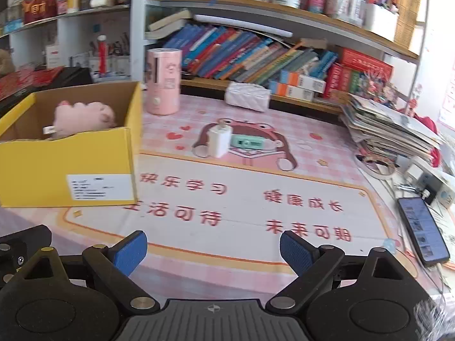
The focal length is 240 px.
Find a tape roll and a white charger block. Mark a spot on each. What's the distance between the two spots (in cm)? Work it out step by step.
Tape roll: pixel (380, 169), depth: about 46.3 cm
White charger block: pixel (219, 141), depth: about 41.8 cm
Gap in the image plane: about 38.9 cm
Depth gap = 46.3 - 41.8 = 4.5 cm
Distance = sqrt(gap in the image plane^2 + depth gap^2) = sqrt(38.9^2 + 4.5^2) = 39.2 cm
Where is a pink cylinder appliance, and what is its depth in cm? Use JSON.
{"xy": [163, 82], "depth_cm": 52.4}
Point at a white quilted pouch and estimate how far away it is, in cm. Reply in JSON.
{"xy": [246, 96], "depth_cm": 63.0}
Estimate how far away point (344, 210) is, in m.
0.35
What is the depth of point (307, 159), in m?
0.48
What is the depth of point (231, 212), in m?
0.33
